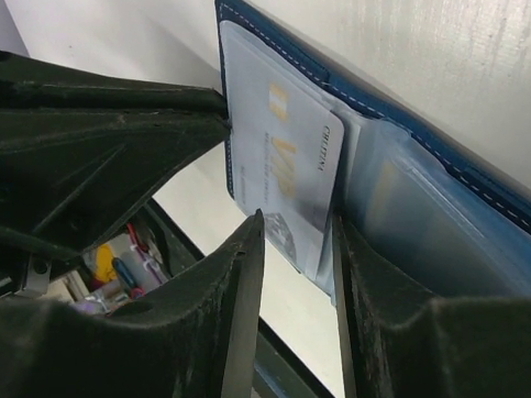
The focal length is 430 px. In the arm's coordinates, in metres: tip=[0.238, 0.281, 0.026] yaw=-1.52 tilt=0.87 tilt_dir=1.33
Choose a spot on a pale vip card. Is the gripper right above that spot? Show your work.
Pale vip card: at (287, 136)
Where the gripper would land: (311, 216)
Gap right in the picture: about -0.012 m
Gap up in the picture: about 0.029 m
Picture right, in the arm's axes = (cos(yaw), sin(yaw)) = (cos(-1.52), sin(-1.52)) = (0.051, -0.999)
Picture up, in the arm's axes = (-sin(yaw), cos(yaw)) = (0.999, 0.051)
Move = gap right * picture right + gap up * picture up = -0.012 * (0.051, -0.999) + 0.029 * (0.999, 0.051) = (0.028, 0.013) m
Goal = tip + move = (0.238, 0.281) + (0.028, 0.013) = (0.266, 0.294) m
Length of the move = sqrt(0.028^2 + 0.013^2) = 0.031 m
Lined up (within 0.02 m)? 0.031 >= 0.02, so no
